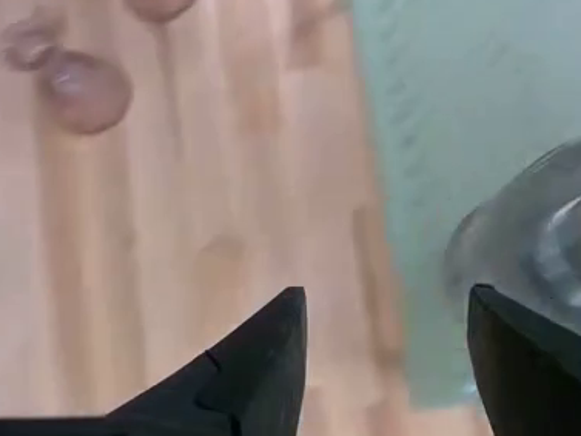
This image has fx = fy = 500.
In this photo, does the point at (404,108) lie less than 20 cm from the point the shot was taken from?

no

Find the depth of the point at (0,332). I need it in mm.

about 425 mm

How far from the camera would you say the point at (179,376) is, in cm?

about 6.9 cm

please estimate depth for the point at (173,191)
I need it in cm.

about 43.2 cm

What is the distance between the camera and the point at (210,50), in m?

about 0.452 m

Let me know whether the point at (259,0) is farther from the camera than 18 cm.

yes

